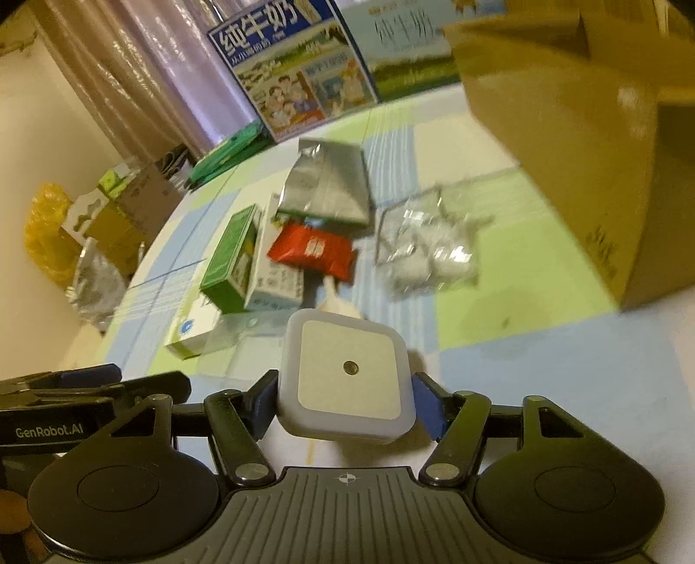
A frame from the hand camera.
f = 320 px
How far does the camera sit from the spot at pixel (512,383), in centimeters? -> 14.9 cm
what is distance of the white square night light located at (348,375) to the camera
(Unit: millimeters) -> 126 mm
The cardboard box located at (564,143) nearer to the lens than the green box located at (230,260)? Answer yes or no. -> yes
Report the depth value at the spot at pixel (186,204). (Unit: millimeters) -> 586 mm
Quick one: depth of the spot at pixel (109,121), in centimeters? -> 127.9 cm
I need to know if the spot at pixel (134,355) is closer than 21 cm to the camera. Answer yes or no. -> no
